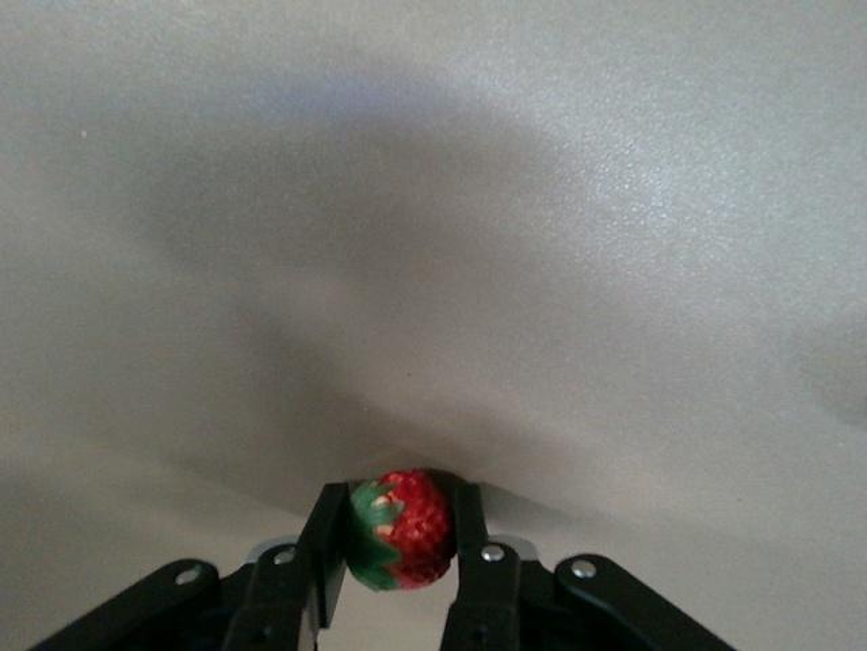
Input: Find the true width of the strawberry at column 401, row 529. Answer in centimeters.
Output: I'd put it at 2.7 centimeters.
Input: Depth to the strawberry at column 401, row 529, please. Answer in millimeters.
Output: It's roughly 134 millimeters from the lens.
